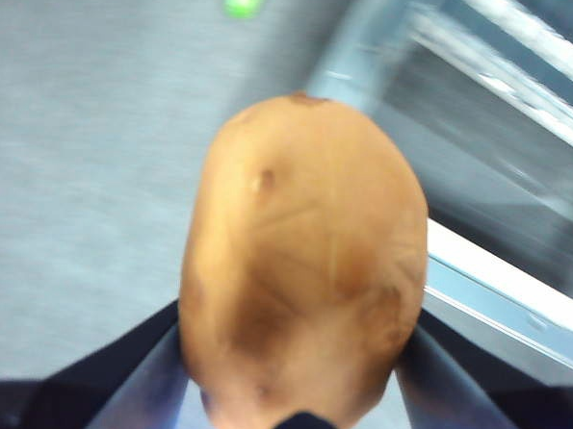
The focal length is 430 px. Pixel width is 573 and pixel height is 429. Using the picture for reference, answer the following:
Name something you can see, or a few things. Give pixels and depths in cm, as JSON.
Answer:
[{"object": "potato", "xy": [305, 296], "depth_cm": 8.6}]

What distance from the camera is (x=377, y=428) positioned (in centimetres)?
31.8

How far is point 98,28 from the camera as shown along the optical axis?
0.26m

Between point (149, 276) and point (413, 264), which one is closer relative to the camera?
point (413, 264)

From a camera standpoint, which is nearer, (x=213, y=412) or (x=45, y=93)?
(x=213, y=412)

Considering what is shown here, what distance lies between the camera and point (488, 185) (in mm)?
313

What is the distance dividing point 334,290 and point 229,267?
0.02 metres

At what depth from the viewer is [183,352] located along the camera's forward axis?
0.349ft

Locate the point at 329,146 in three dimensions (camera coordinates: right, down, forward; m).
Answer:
(0.009, -0.014, 0.088)

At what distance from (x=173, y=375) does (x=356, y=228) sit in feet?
0.20

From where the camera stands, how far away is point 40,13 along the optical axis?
25.2 centimetres

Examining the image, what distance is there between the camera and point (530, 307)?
33.1 centimetres

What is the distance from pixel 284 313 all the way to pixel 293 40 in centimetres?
23.0

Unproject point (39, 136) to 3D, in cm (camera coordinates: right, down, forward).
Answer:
(-14.5, -4.6, 26.0)

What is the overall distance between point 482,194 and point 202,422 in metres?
0.25

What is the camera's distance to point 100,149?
266 millimetres

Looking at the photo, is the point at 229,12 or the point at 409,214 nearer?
the point at 409,214

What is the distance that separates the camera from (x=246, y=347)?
0.296 ft
